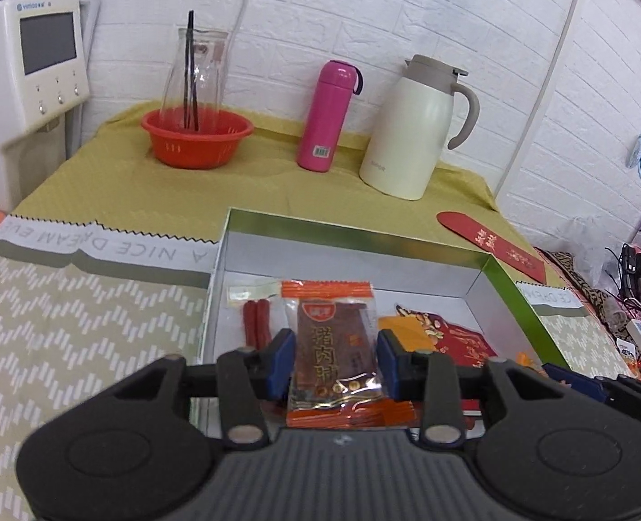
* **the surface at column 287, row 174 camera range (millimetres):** 547
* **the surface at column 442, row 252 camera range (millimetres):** 327
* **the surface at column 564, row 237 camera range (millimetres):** 871
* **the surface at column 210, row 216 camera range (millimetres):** 382
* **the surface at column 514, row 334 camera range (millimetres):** 287
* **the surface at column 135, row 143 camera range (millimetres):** 489
